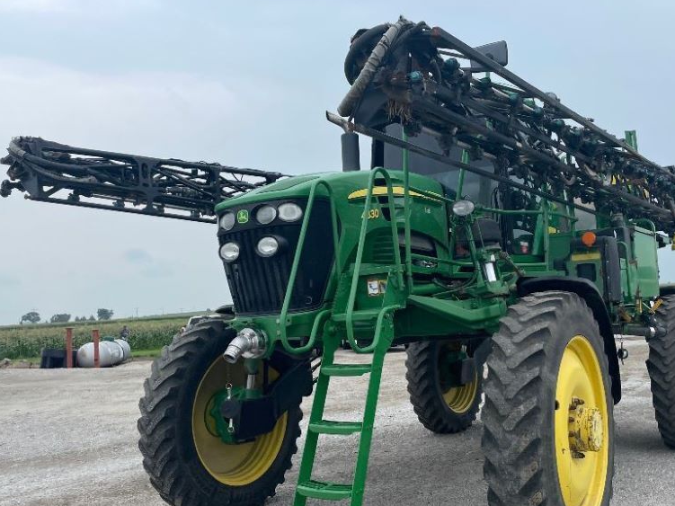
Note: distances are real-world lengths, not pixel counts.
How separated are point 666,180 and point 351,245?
4467mm

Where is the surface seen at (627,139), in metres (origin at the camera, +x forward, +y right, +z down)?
(7.16, 3.14, -1.23)

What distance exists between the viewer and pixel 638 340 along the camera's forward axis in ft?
66.4

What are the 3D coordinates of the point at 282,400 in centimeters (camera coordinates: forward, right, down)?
(471, -39, 104)

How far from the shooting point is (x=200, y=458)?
177 inches

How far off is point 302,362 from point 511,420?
1896 mm

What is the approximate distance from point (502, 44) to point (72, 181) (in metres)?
5.45

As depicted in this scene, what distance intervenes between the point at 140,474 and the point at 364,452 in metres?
3.74

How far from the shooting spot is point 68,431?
367 inches

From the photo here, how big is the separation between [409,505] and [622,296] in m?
2.90

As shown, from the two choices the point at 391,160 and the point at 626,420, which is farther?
the point at 626,420

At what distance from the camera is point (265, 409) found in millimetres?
4475

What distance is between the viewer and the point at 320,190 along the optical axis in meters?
4.31

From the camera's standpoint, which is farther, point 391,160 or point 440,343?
point 440,343

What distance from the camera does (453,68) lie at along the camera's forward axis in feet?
12.9

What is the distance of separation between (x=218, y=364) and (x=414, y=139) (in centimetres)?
243

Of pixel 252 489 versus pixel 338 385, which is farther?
pixel 338 385

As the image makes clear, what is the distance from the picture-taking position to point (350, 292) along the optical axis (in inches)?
144

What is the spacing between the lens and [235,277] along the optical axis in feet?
14.7

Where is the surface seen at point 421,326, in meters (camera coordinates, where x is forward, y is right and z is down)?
(4.09, 0.52, 0.46)

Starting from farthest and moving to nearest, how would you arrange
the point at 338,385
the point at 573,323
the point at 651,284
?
the point at 338,385
the point at 651,284
the point at 573,323

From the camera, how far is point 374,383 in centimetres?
339

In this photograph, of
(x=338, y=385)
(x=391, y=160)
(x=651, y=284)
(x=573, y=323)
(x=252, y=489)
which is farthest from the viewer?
(x=338, y=385)
